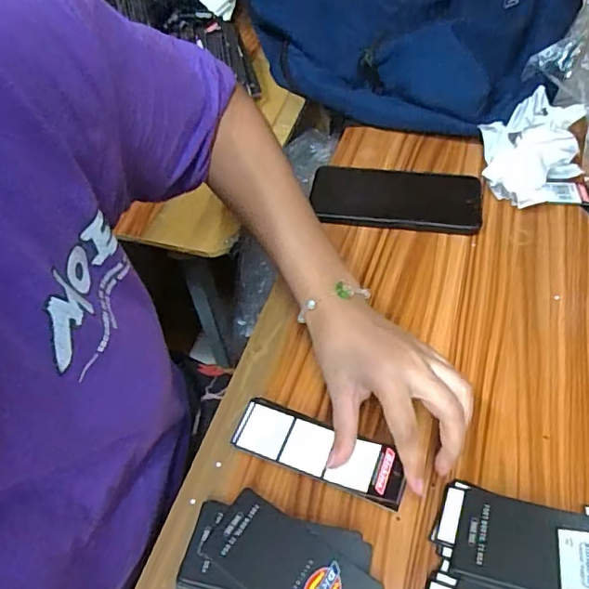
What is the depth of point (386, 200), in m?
0.534
